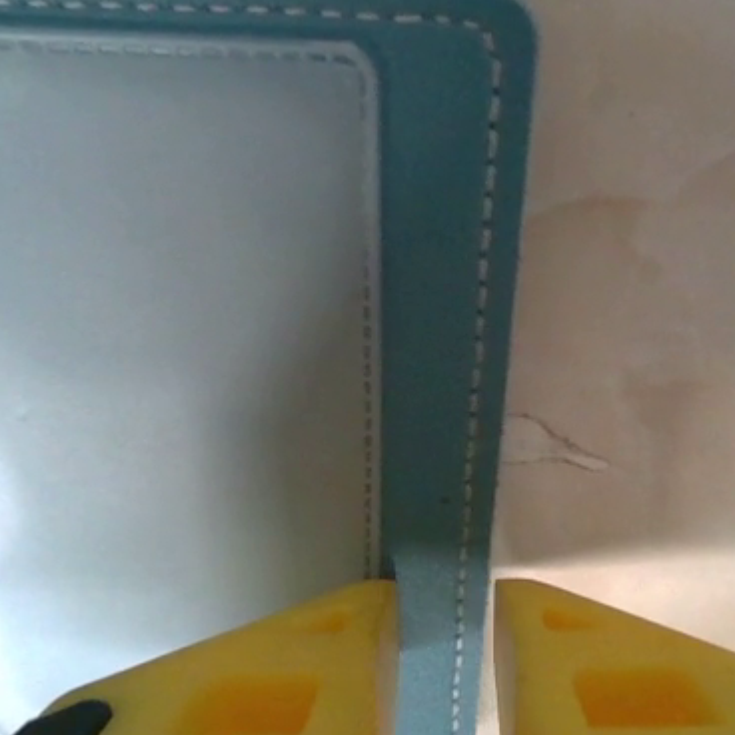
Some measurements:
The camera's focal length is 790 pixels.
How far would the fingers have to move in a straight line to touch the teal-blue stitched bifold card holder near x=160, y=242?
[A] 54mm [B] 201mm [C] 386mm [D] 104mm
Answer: A
